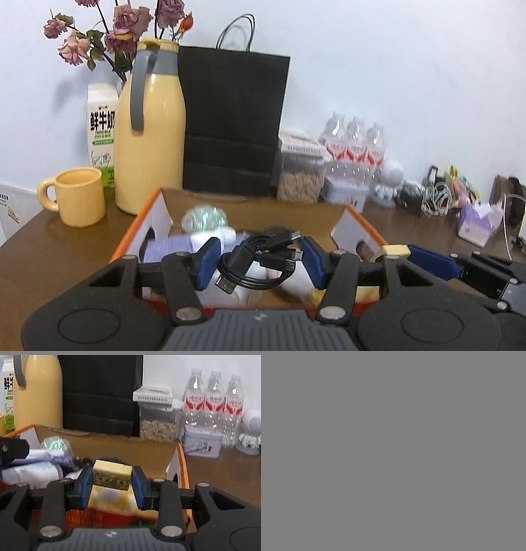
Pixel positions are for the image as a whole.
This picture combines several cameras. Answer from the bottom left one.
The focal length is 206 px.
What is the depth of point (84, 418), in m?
0.600
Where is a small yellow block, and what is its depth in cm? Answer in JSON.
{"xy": [111, 473], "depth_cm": 14.3}
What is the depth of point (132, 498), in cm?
21.7
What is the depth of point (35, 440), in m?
0.446
